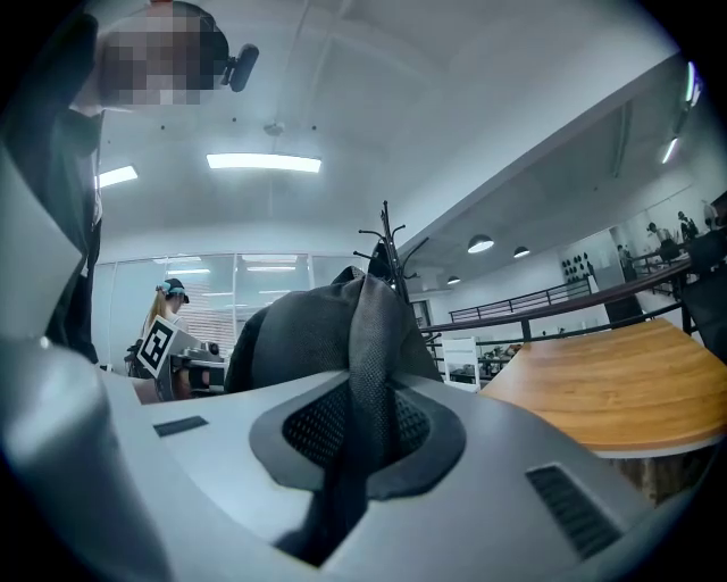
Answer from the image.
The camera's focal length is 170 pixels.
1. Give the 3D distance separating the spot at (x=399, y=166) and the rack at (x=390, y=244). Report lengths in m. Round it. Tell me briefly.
approx 2.2 meters
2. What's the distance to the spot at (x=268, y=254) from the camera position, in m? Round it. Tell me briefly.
That's 2.3 meters.
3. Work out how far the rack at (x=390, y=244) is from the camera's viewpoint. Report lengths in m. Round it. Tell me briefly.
0.8 meters or so.
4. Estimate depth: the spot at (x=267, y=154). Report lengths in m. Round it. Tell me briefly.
1.3 meters.
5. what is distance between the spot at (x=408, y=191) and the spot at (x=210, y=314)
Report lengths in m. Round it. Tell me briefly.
I get 3.2 meters.
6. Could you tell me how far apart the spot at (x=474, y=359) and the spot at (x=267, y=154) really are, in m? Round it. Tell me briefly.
It comes to 2.7 meters.
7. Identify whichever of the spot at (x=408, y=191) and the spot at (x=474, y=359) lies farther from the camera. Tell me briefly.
The spot at (x=408, y=191) is the more distant one.
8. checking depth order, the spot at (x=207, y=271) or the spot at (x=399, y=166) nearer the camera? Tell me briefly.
The spot at (x=207, y=271) is closer to the camera.
